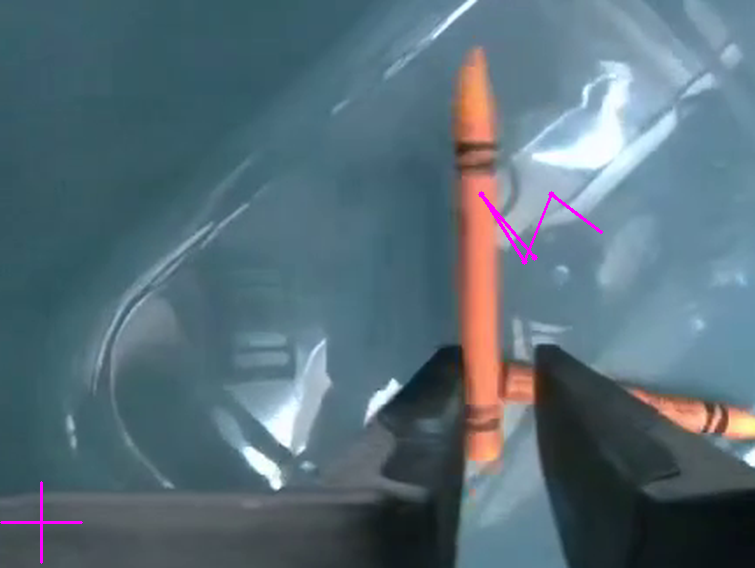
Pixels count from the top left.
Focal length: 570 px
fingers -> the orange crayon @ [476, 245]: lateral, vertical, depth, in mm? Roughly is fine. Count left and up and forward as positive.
[5, 25, 4]
